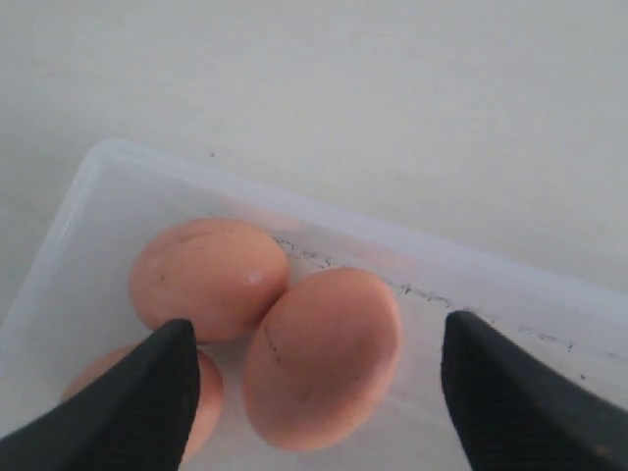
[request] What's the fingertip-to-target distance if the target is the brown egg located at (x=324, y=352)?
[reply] 16 millimetres.
